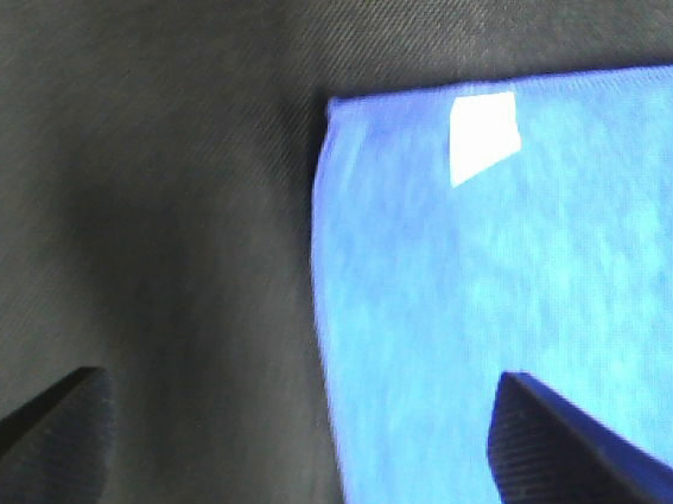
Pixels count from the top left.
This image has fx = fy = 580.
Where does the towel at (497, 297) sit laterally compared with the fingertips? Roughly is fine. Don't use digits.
Right: eight centimetres.
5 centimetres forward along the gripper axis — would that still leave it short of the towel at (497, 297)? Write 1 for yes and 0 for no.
1
